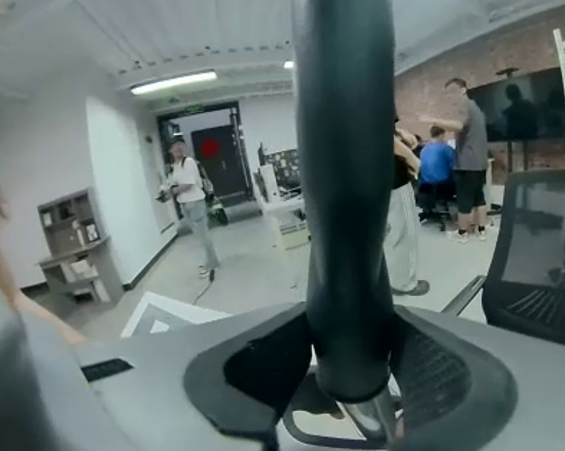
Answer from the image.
Query: What's the camera's distance to the spot at pixel (272,239)? In cm, please.
Result: 352 cm
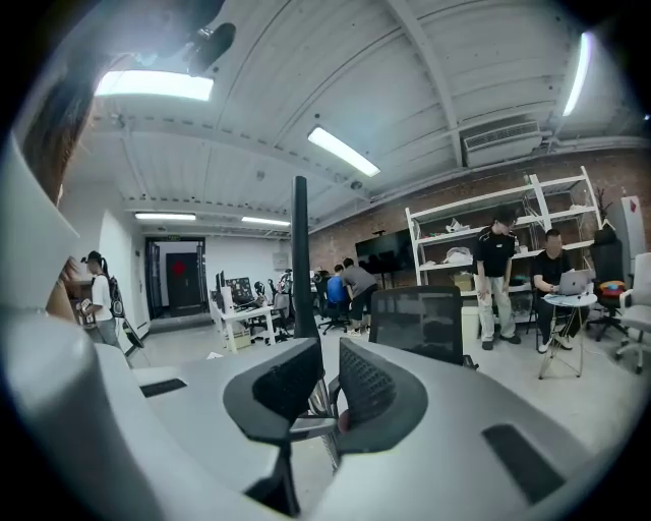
Query: What's the camera's distance to the spot at pixel (254,238)? In cm, please.
Result: 528 cm
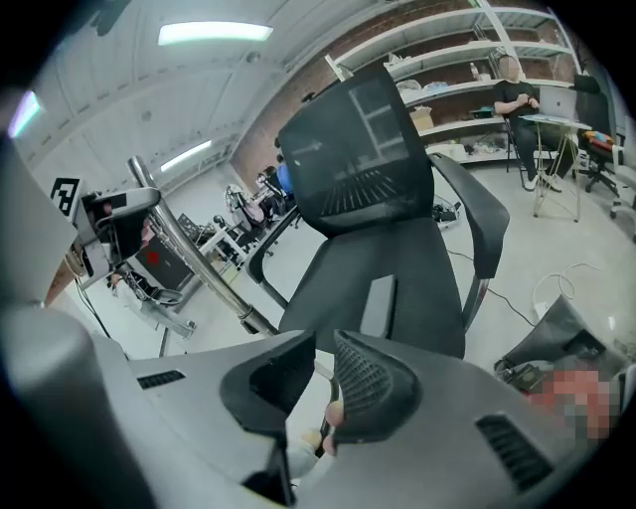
Query: What's the camera's distance to the spot at pixel (270,207)? In cm, please.
Result: 391 cm
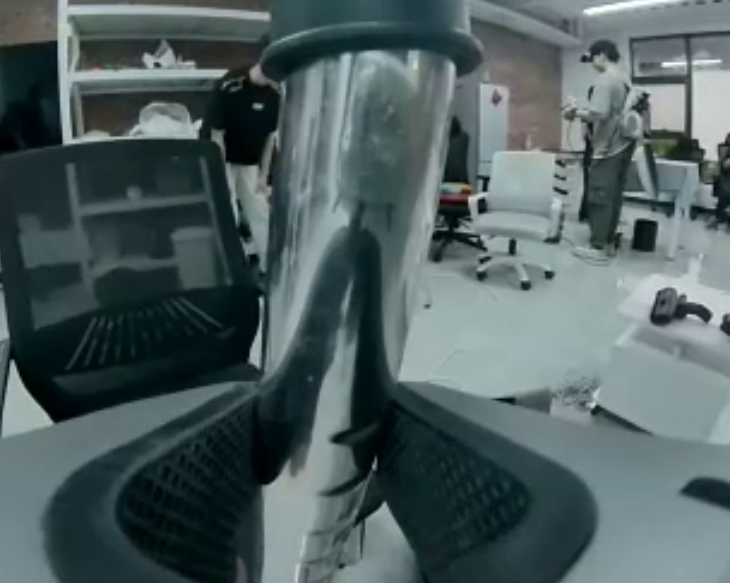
Query: What's the camera's distance to the spot at pixel (582,389)? In cm, please.
Result: 152 cm
